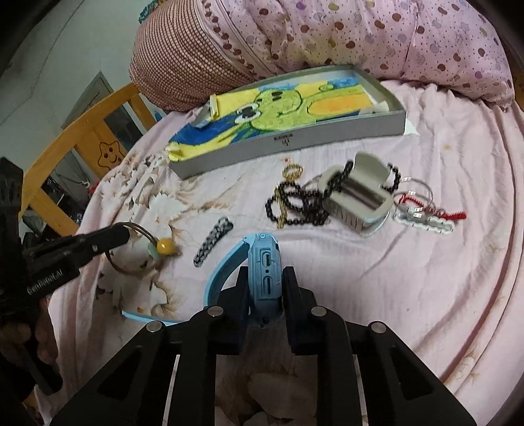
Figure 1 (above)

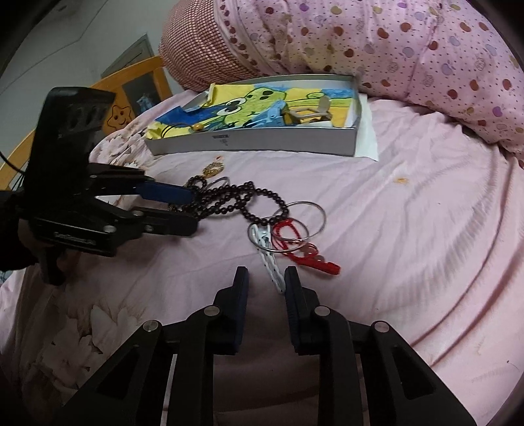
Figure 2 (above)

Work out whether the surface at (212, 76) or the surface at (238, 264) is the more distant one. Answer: surface at (212, 76)
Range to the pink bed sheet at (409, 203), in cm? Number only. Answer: 13.4
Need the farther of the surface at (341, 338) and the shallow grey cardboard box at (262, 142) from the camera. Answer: shallow grey cardboard box at (262, 142)
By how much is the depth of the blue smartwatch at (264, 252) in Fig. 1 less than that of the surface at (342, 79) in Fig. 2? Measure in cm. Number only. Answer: 19.3
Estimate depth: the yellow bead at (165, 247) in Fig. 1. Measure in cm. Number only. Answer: 18.5
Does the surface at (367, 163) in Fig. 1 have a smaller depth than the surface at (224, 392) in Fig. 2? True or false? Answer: false
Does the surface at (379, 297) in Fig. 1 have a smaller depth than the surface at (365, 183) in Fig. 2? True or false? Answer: true
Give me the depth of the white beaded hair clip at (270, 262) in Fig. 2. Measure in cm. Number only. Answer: 13.3
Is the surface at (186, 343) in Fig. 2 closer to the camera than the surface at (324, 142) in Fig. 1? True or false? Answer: true
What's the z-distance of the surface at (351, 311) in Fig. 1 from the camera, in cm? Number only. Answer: 11.4
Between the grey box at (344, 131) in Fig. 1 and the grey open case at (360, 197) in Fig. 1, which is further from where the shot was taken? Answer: grey box
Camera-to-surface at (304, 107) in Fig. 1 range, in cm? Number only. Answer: 30.3
